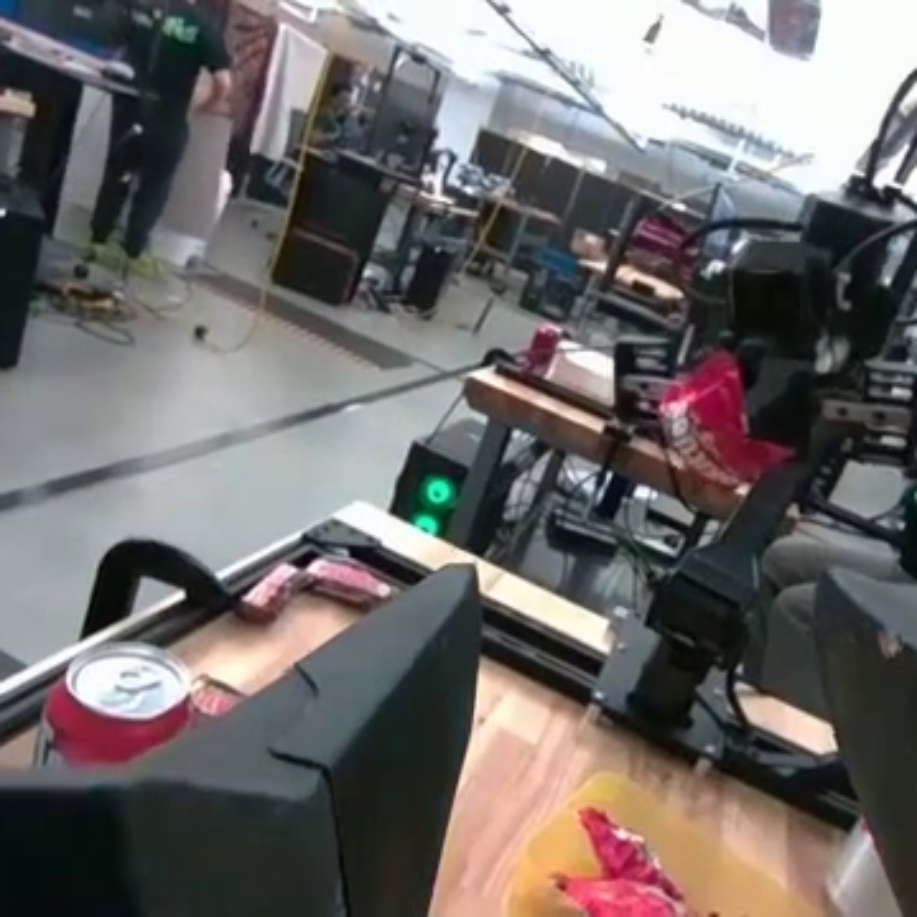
Lining my fingers up with the red can at (120, 699) takes a sideways move of 22.8 centimeters left.
The up/down offset of the red can at (120, 699) from the tool axis, in the gripper's own frame, is 18.0 centimeters down.
The fingertips would draw level with the red can at (120, 699) after a forward move of 22.9 centimeters.
